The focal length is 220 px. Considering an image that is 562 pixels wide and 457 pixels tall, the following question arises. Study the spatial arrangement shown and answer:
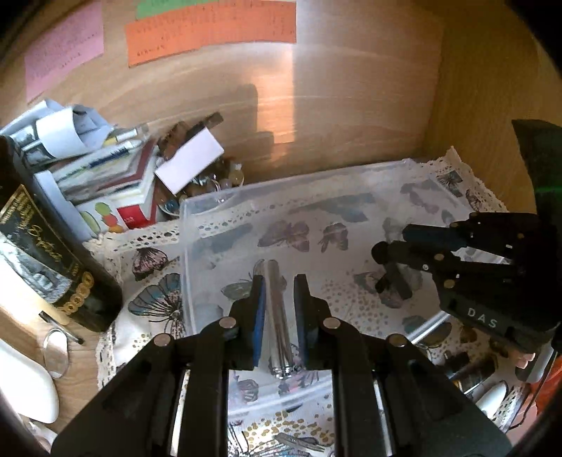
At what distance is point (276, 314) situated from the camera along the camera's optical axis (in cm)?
16.6

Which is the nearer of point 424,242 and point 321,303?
point 321,303

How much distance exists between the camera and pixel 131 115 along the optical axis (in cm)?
19.1

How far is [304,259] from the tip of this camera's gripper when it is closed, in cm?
8.5

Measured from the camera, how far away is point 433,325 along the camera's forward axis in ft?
0.49

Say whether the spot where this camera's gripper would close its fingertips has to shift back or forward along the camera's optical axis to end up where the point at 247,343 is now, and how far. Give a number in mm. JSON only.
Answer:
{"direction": "back", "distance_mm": 62}

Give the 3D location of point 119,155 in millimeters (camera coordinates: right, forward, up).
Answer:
(-136, 137, 61)

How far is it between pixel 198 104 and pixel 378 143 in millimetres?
311

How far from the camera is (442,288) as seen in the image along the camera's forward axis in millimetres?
92

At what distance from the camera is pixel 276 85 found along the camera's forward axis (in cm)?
23.6

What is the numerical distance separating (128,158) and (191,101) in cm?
12.4

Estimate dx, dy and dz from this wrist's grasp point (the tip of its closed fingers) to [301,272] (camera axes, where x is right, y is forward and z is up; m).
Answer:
(0.020, 0.071, -0.008)

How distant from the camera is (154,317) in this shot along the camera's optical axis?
157 millimetres

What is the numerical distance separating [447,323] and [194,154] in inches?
11.93

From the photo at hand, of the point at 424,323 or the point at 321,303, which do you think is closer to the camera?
the point at 321,303

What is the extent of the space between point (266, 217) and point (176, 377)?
0.683 feet

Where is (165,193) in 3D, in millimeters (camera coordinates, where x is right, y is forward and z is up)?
(-126, 210, 37)

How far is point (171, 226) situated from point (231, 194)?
76mm

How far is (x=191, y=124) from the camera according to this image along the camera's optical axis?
23.3 cm

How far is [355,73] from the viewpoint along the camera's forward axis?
0.25m

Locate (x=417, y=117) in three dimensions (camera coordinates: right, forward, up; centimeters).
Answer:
(27.6, 33.1, 22.2)

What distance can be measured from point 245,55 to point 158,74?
10.5cm

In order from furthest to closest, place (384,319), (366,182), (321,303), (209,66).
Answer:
(366,182), (209,66), (384,319), (321,303)

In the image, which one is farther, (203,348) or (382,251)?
(382,251)

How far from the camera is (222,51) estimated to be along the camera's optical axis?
182 millimetres

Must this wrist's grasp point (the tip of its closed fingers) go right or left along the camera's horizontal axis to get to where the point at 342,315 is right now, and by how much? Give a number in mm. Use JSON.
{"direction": "right", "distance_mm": 52}

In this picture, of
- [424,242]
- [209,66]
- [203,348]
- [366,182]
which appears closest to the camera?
[203,348]
